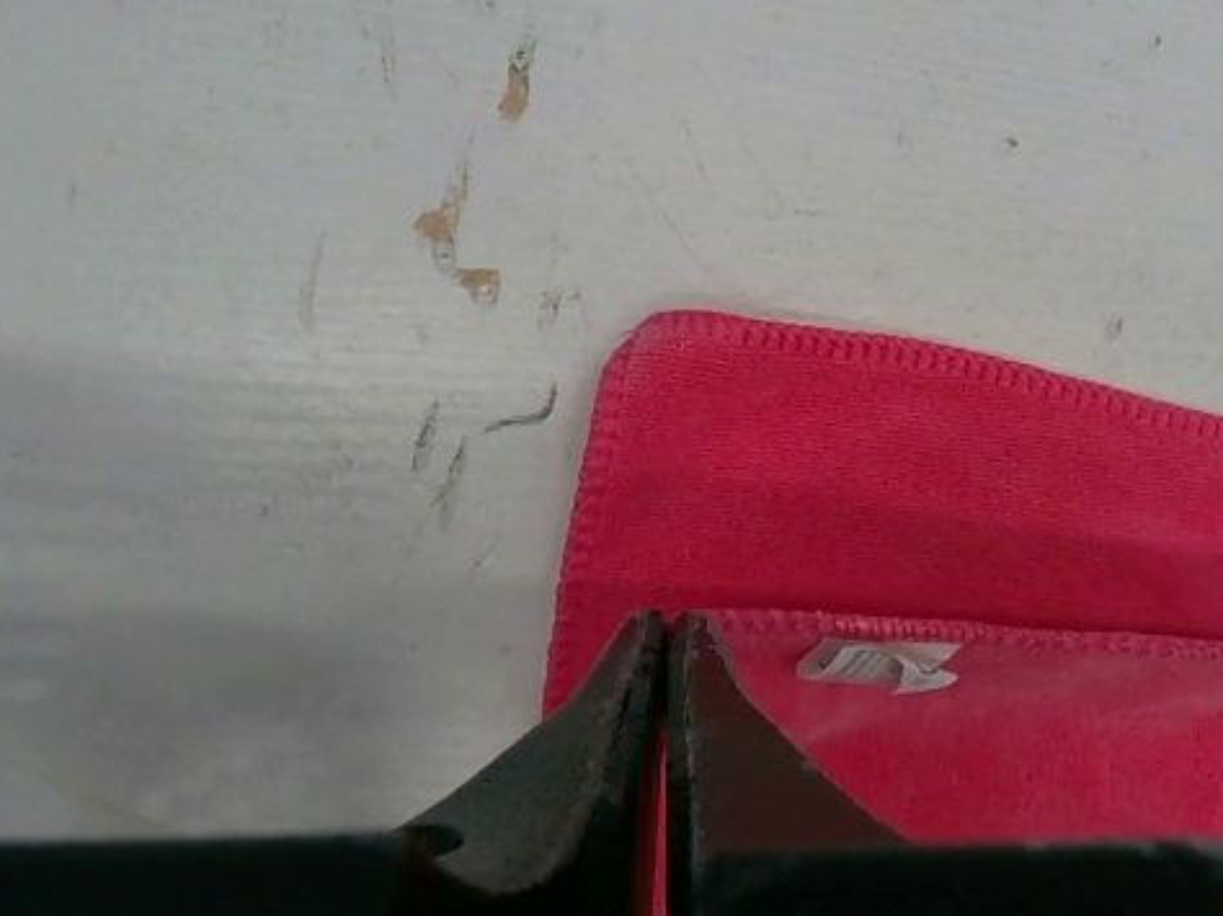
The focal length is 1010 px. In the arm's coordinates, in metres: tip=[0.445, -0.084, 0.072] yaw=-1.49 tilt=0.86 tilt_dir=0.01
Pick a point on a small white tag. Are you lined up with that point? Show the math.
Small white tag: pixel (904, 667)
Where the gripper would land if it went straight down: (660, 587)
Gap right in the picture ≈ 0.051 m
Gap up in the picture ≈ -0.016 m
Picture right, in the arm's axes = (cos(yaw), sin(yaw)) = (cos(-1.49), sin(-1.49)) = (0.081, -0.997)
Picture up, in the arm's axes = (-sin(yaw), cos(yaw)) = (0.997, 0.081)
Move = gap right · picture right + gap up · picture up = 0.051 · (0.081, -0.997) + (-0.016) · (0.997, 0.081) = (-0.012, -0.052) m
Target = tip + move = (0.445, -0.084) + (-0.012, -0.052) = (0.433, -0.136) m
Length of the move = √((-0.012)² + (-0.052)²) = 0.053 m
Lined up (within 0.02 m)? 0.053 ≥ 0.02, so no
